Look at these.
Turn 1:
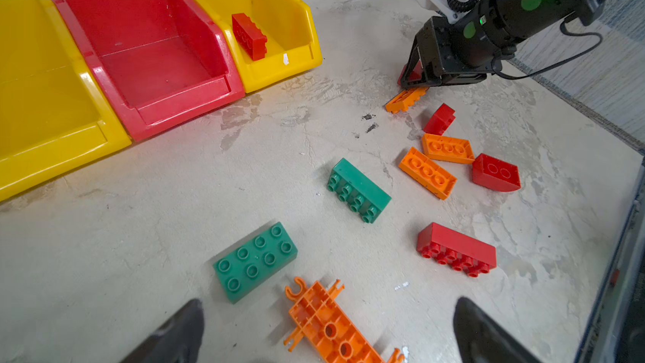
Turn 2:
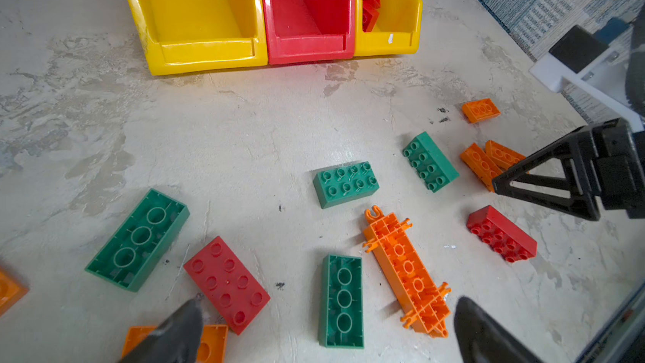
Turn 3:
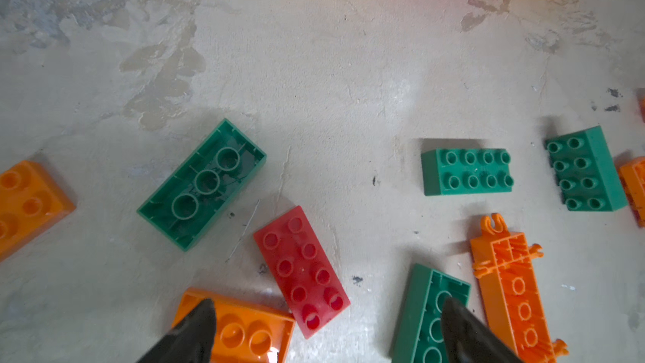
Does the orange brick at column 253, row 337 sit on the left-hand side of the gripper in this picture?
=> yes
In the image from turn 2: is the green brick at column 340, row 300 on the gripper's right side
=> yes
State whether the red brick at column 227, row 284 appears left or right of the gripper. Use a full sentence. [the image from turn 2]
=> The red brick at column 227, row 284 is positioned to the gripper's left.
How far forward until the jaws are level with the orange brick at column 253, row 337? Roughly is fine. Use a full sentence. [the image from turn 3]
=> Only counting the approach direction, the orange brick at column 253, row 337 is forward of the fingertip plane by 0.03 meters.
